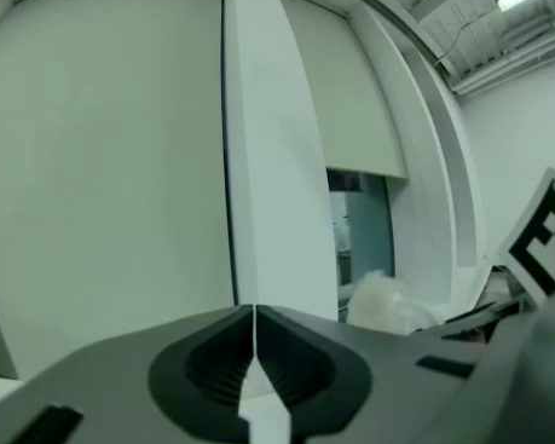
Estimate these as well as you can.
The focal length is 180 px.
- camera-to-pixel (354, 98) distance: 0.88 metres
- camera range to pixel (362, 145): 0.85 metres
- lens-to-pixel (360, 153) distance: 0.84 metres
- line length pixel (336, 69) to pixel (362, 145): 0.51 metres
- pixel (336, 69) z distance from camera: 0.87 metres
